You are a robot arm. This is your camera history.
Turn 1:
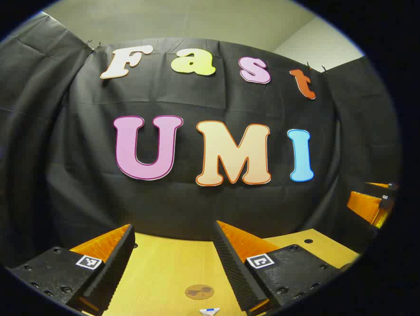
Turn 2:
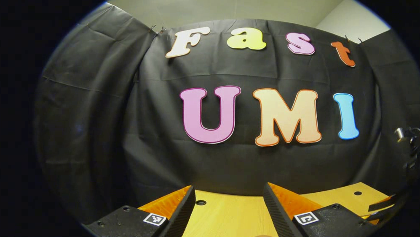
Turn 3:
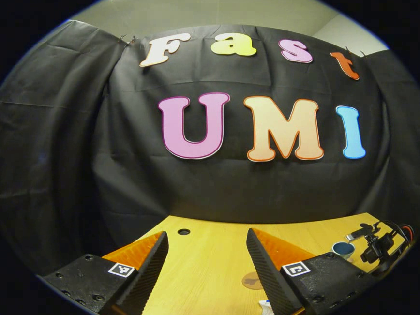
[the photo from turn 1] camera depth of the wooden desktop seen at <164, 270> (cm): 37
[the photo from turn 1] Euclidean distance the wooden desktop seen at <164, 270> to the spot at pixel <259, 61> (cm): 126
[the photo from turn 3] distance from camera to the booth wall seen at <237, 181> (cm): 62
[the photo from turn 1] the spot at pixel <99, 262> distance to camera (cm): 5
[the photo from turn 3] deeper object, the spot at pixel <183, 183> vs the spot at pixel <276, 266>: spot at pixel <183, 183>
